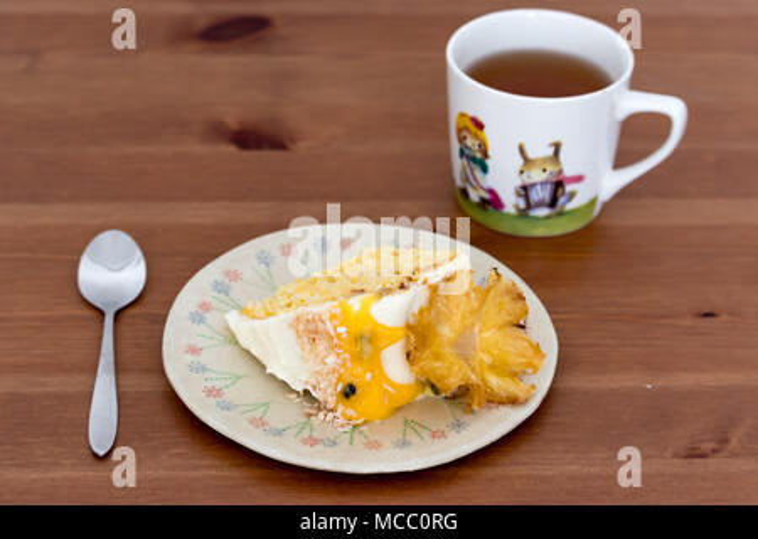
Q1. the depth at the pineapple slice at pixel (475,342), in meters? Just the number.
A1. 0.618

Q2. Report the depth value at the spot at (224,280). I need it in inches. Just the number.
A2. 26.9

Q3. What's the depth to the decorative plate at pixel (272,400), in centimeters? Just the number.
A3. 63.1

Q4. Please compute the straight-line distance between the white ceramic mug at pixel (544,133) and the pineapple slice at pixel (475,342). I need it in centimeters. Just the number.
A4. 12.8

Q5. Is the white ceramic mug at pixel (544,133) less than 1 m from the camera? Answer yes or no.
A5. Yes.

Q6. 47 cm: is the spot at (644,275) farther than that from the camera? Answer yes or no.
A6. Yes.

